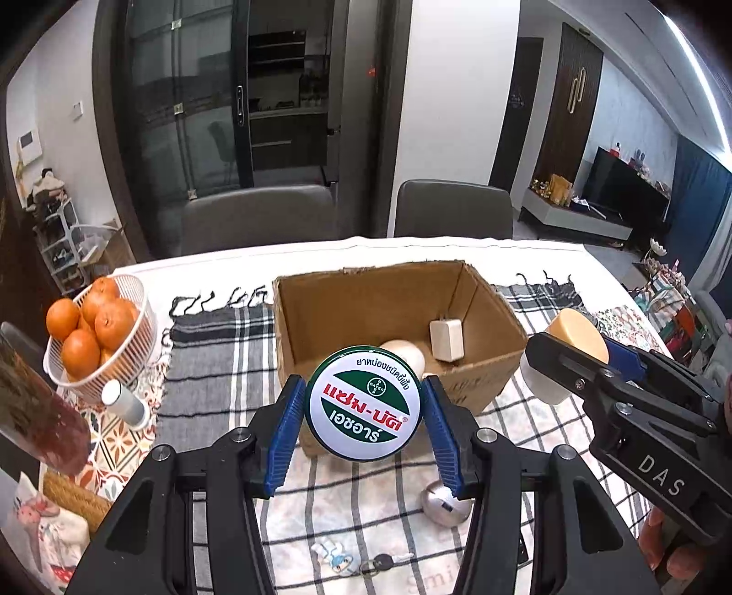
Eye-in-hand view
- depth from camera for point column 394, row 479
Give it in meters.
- 0.283 m.
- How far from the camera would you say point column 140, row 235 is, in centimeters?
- 127.4 cm.
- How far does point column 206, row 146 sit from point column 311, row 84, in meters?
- 2.252 m.
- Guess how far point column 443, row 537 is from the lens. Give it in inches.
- 9.1 in.
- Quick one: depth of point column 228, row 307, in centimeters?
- 45.3 cm.
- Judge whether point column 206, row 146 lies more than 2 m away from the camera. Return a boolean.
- False
